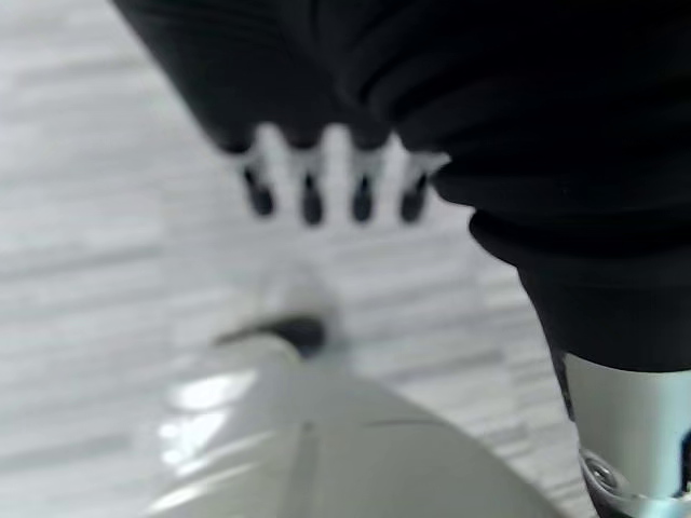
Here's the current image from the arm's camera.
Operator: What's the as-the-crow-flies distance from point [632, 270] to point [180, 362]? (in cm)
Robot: about 58.4 centimeters
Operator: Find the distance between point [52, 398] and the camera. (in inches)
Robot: about 20.1 inches
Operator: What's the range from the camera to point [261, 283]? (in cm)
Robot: about 58.2 centimeters
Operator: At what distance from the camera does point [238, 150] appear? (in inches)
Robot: about 5.0 inches
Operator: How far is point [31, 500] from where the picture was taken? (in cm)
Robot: about 48.1 centimeters
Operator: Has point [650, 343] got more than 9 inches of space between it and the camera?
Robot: no
